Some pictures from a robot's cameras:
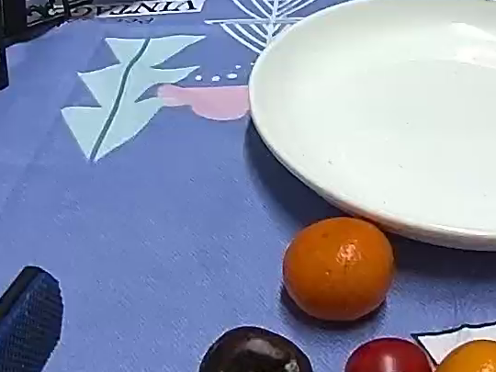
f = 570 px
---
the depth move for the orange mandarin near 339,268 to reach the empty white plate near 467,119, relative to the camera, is farther
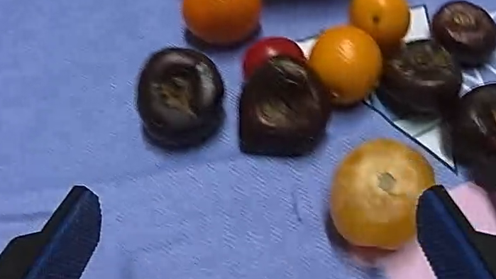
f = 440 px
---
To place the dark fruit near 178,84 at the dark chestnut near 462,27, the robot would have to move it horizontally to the right in the image.
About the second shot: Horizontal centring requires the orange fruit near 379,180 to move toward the left.
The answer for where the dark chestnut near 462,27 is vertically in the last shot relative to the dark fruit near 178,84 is up.
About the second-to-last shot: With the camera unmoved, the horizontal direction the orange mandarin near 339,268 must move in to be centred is left.
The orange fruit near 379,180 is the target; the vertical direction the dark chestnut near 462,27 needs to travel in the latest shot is down.
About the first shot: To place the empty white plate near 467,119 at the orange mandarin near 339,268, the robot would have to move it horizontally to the left in the image.
